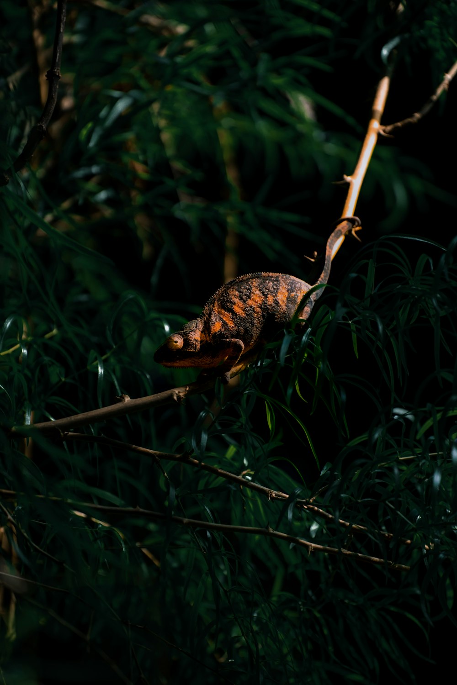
How far from the camera would you say the diagonal branch @ (x=240, y=528) is? Answer in meters. Tell me briefly. Somewhere near 0.864 meters.
How far from the camera would you say the tree branch @ (x=226, y=477) is? Answer in meters. Tell me briefly. Somewhere near 0.859 meters.
How far from the camera would you say the spot at pixel (x=34, y=345) is? Answer in meters. Tell me briefly. Somewhere near 1.012 meters.
How far from the camera would you say the spot at pixel (x=232, y=363) is? Answer in meters. Tell me briefly. Somewhere near 0.946 meters.
